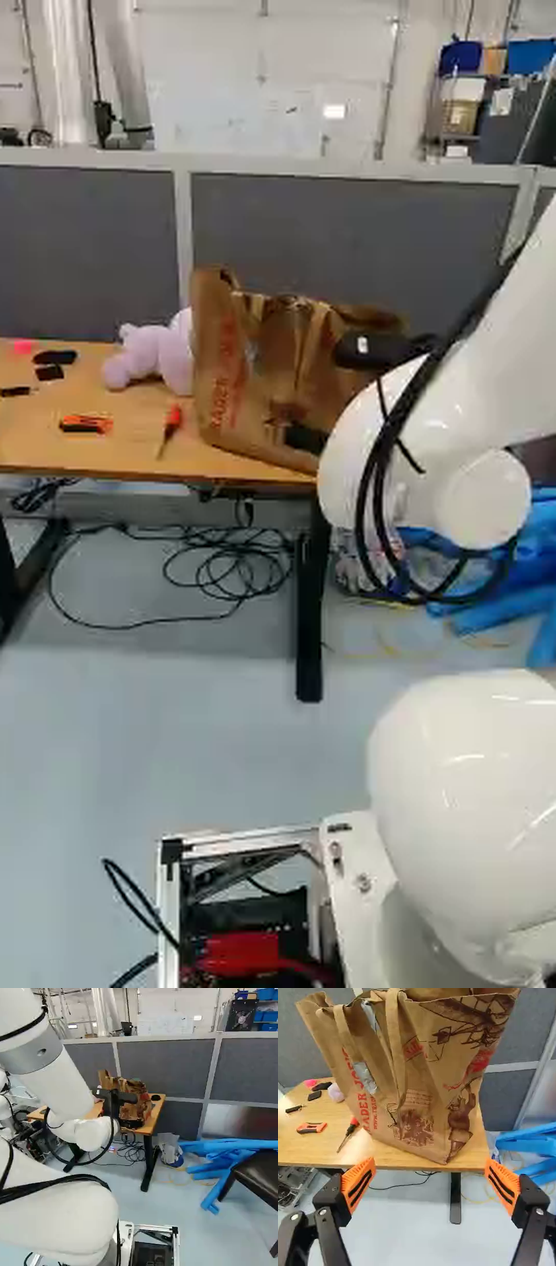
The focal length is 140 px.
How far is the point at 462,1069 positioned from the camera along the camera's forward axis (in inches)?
7.49

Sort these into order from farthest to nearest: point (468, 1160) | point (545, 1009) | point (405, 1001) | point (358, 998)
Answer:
point (545, 1009) > point (468, 1160) > point (358, 998) > point (405, 1001)

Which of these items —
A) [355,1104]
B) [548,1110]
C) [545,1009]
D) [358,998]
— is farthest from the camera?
[548,1110]

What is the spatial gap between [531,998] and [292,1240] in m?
1.02

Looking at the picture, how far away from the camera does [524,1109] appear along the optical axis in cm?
86.1

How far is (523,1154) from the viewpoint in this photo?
972 millimetres

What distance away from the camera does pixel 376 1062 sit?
0.916 feet

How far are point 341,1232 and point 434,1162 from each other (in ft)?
3.20

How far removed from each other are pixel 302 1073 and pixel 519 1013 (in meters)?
1.46

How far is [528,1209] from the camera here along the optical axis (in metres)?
0.10

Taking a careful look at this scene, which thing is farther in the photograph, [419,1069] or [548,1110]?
[548,1110]

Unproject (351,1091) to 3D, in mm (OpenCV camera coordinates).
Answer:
(-159, -87, 357)

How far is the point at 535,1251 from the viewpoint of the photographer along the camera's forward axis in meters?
0.07

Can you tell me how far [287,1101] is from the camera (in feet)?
2.60

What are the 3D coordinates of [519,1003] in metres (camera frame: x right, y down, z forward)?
(0.463, -0.557, 0.584)

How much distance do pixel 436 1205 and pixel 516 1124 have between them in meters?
0.82

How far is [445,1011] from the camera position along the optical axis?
0.456 feet

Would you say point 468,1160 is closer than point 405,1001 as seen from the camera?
No

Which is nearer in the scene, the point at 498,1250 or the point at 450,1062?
the point at 450,1062

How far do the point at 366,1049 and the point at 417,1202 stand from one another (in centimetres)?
93.8

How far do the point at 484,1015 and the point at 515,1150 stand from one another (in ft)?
2.96

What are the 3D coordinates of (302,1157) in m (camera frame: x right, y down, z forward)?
(-0.354, 0.095, 0.453)

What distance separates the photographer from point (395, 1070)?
23.0 cm
